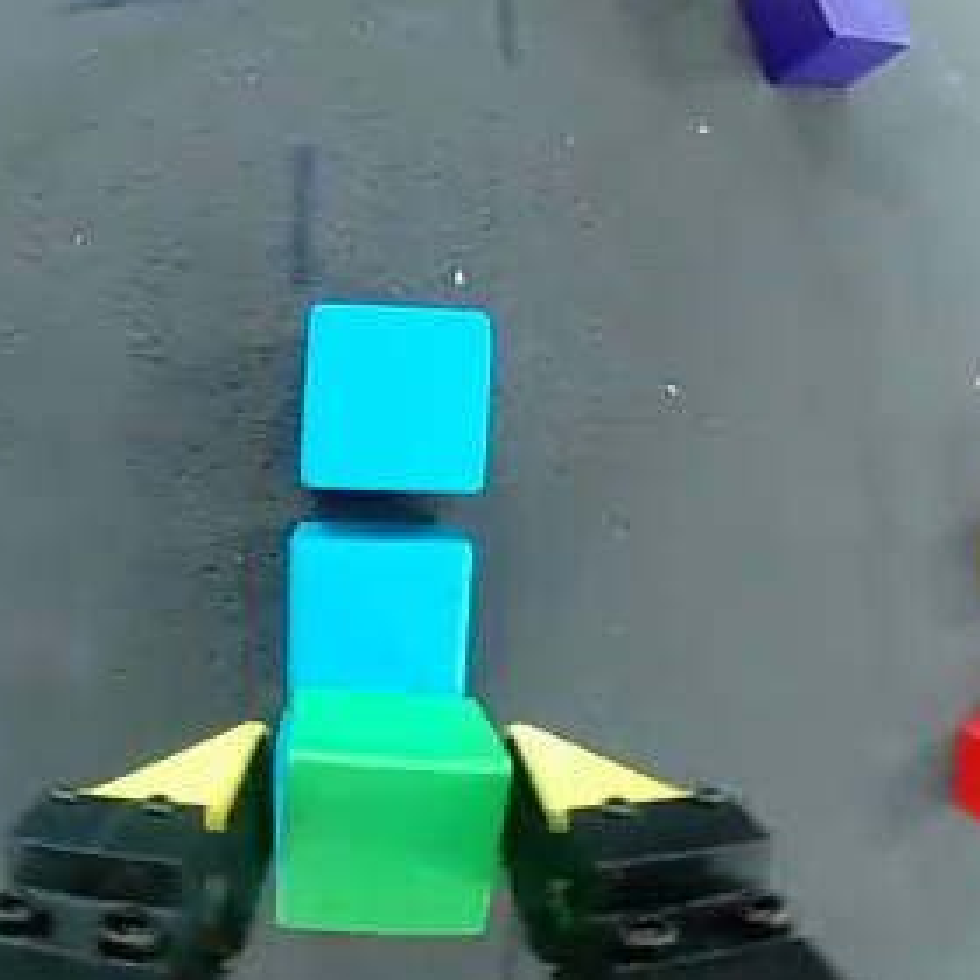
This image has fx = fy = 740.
depth to the purple cube at x=827, y=22 - 4.9 in
gripper opening for the blue cube at x=393, y=372 - 1.2 in
the blue cube at x=393, y=372 camera depth - 4.7 in
